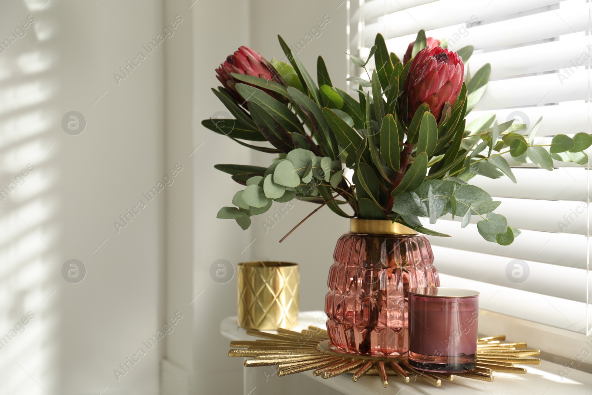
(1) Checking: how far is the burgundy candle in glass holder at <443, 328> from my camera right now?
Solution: 87.6 cm.
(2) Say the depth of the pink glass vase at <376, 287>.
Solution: 93.8 cm.
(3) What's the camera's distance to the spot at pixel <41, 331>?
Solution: 167.5 cm.
